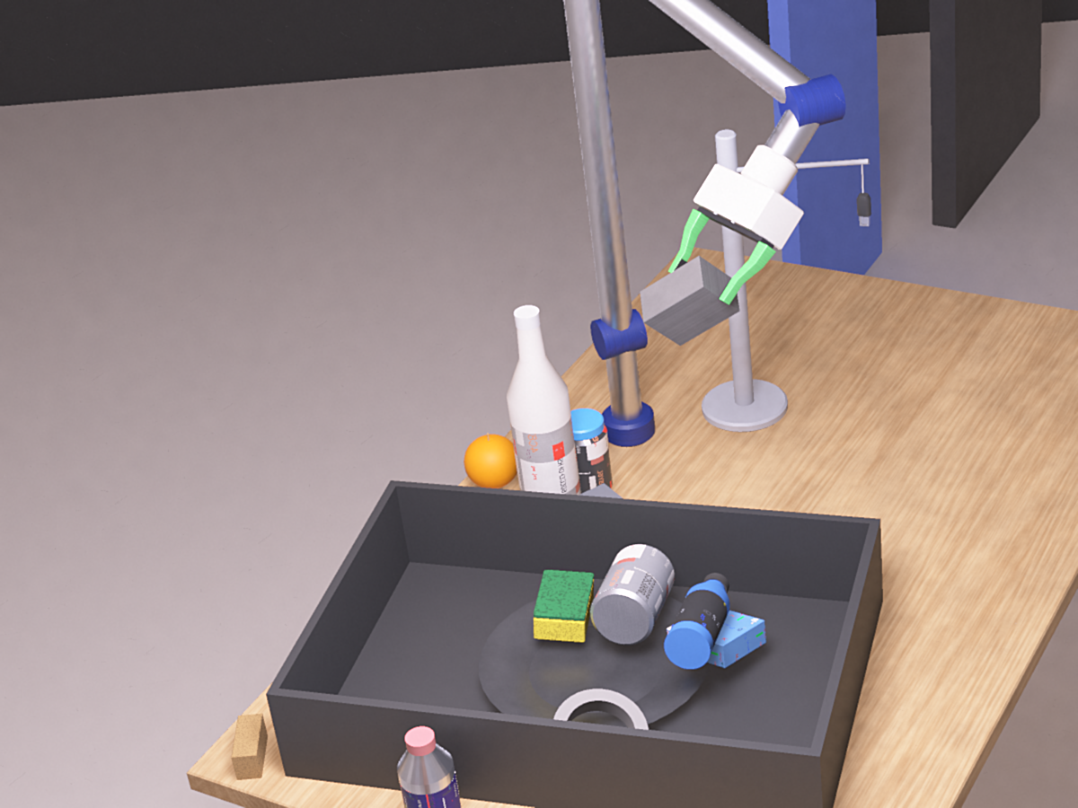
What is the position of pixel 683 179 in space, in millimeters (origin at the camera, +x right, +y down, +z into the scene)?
(337, -526, 4884)

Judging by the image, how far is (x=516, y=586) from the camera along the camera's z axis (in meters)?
2.548

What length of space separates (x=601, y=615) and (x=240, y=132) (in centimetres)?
326.5

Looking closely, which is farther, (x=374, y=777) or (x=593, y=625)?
(x=593, y=625)

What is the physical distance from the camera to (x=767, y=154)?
234.8 centimetres

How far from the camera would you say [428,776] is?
214.2 cm

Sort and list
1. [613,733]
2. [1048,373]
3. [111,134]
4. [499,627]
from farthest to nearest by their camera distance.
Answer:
[111,134]
[1048,373]
[499,627]
[613,733]

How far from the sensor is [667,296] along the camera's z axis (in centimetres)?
235.7

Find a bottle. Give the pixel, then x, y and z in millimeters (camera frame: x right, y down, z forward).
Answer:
(427, 773), at (-115, 379, 2142)

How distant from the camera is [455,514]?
8.366ft

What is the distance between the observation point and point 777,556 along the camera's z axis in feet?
8.020

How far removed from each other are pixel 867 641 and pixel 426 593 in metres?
0.550

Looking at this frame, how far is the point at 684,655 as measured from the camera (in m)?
2.267

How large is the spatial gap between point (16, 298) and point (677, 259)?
270.5 cm

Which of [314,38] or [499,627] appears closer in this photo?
[499,627]

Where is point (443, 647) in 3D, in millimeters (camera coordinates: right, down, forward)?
(-113, 288, 2465)

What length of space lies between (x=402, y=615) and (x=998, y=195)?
2534 millimetres

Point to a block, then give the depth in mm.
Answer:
[687,302], 2343 mm

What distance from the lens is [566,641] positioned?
244.3 centimetres
